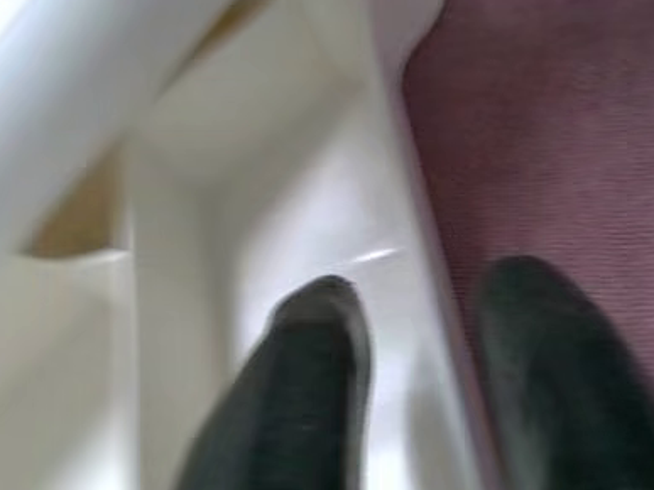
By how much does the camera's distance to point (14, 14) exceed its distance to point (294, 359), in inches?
The gap is 1.2 inches.

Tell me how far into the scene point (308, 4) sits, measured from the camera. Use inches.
Somewhere near 5.6 inches.

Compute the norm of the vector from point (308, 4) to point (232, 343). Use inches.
Estimated: 3.0 inches.

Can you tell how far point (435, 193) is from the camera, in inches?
6.0 inches.

